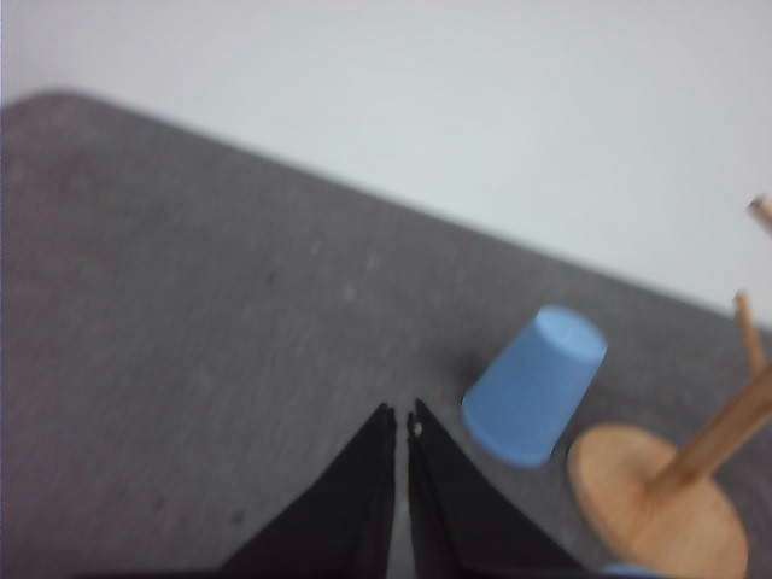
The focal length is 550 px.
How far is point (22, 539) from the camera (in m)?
0.277
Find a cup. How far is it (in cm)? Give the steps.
Location: (519, 409)
Opposite edges: (492, 453), (571, 310)
Apparent size = sqrt((571 - 492)^2 + (453 - 310)^2) = 163 px
Actual size: about 13.1 cm
Depth = focal length * actual size / apparent size = 550 * 13.1 / 163 = 44.2 cm
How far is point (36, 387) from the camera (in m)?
0.348
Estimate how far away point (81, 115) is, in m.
0.651
